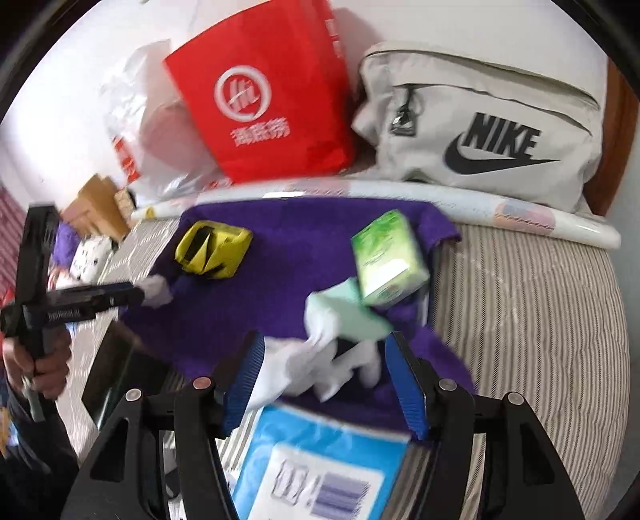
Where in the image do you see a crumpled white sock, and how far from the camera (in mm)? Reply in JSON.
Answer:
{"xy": [320, 368], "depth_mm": 141}

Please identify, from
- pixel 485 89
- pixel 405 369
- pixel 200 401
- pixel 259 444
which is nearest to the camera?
pixel 200 401

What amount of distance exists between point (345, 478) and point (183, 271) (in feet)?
0.994

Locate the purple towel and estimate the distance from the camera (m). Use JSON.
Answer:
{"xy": [280, 280], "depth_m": 0.252}

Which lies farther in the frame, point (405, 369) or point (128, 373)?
point (128, 373)

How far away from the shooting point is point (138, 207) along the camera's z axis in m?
0.435

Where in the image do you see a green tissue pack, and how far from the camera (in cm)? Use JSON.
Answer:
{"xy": [388, 260], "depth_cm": 19.1}

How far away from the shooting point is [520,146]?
172mm

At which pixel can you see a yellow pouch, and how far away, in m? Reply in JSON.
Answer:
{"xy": [214, 250], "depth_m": 0.265}

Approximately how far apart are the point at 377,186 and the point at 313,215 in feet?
0.257

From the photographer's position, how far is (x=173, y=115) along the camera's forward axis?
29.7cm

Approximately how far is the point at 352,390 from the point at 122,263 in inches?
19.73

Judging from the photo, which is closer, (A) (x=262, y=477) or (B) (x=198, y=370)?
(A) (x=262, y=477)

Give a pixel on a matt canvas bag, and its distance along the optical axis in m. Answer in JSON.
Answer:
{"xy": [480, 120], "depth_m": 0.180}

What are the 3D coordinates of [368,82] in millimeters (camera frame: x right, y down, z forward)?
(51, -226, 227)

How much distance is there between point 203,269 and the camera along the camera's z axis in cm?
26.2

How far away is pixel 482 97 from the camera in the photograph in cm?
16.7

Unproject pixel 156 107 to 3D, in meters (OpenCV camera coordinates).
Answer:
(-0.277, -0.271, 0.263)

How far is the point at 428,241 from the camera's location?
0.668 ft

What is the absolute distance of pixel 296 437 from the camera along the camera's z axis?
0.378 feet

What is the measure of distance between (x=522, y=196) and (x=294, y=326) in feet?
0.925

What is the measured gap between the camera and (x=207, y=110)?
10.96 inches
